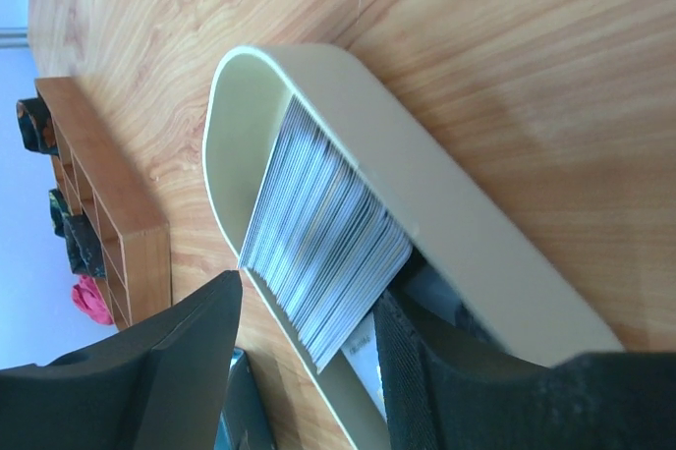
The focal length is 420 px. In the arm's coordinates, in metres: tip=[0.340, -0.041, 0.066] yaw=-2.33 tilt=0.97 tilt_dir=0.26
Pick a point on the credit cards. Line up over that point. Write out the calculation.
Credit cards: pixel (325, 255)
Where the gripper would land: (323, 271)
Gap right in the image ~ 0.002 m
Gap up in the image ~ 0.007 m
Image right, in the arm's axes = (cos(yaw), sin(yaw)) = (cos(-2.33), sin(-2.33)) = (-0.688, -0.725)
Image up, in the arm's axes = (-sin(yaw), cos(yaw)) = (0.725, -0.688)
Move = gap right * image right + gap up * image up = 0.002 * (-0.688, -0.725) + 0.007 * (0.725, -0.688) = (0.004, -0.006) m
Goal = tip + move = (0.340, -0.041) + (0.004, -0.006) = (0.344, -0.047) m
Distance to move = sqrt(0.004**2 + (-0.006)**2) = 0.007 m
Lined up before the move (within 0.02 m)? 0.007 < 0.02, so yes
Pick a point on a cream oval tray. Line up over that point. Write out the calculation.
Cream oval tray: pixel (458, 215)
Where the gripper would land: (323, 271)
Gap right in the image ~ 0.043 m
Gap up in the image ~ 0.032 m
Image right, in the arm's axes = (cos(yaw), sin(yaw)) = (cos(-2.33), sin(-2.33)) = (-0.688, -0.725)
Image up, in the arm's axes = (-sin(yaw), cos(yaw)) = (0.725, -0.688)
Move = gap right * image right + gap up * image up = 0.043 * (-0.688, -0.725) + 0.032 * (0.725, -0.688) = (-0.006, -0.053) m
Goal = tip + move = (0.340, -0.041) + (-0.006, -0.053) = (0.334, -0.094) m
Distance to move = sqrt((-0.006)**2 + (-0.053)**2) = 0.053 m
Lined up before the move (within 0.02 m)? 0.053 >= 0.02, so no
